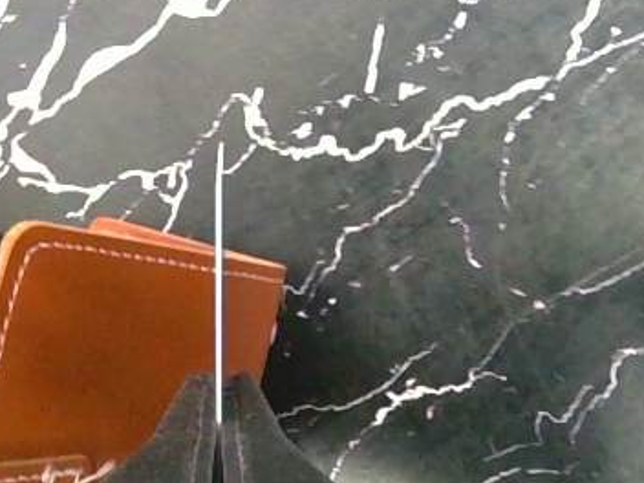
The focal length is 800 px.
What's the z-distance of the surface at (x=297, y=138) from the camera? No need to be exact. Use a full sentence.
The picture puts the surface at (x=297, y=138) at a depth of 21 centimetres.
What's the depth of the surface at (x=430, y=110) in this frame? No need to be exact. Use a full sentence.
The surface at (x=430, y=110) sits 20 centimetres from the camera.
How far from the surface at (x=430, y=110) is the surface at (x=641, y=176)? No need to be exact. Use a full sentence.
Between the surface at (x=641, y=176) and the surface at (x=430, y=110), the distance is 5 centimetres.
